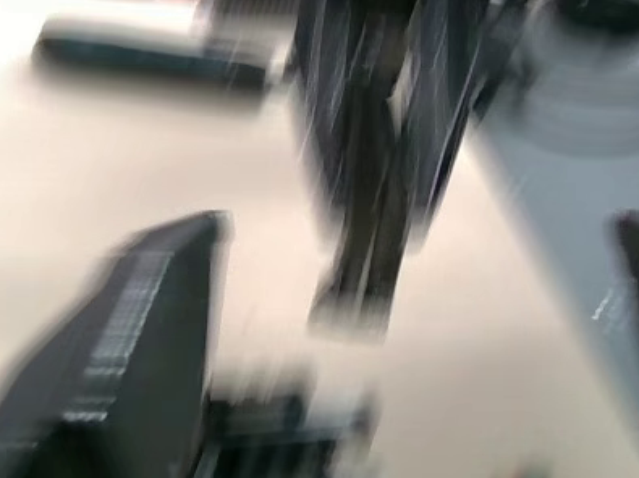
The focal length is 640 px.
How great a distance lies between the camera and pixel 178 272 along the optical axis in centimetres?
8.0

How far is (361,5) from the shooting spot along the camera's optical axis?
0.137m

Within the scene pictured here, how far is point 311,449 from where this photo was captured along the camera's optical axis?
0.641 feet

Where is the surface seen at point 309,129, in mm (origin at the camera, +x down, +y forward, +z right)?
(-22, 128, -2)

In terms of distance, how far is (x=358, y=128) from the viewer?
124 millimetres

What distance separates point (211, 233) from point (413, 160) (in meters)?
0.043

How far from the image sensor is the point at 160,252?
80mm

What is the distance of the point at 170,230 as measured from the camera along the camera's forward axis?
0.293ft

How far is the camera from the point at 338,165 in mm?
126

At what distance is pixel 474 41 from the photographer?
0.434ft

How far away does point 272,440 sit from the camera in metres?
0.192

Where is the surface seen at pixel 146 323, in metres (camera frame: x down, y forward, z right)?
(0.009, 0.070, -0.018)

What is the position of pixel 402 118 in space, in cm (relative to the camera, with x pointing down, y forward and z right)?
(-2.3, 12.2, 1.6)
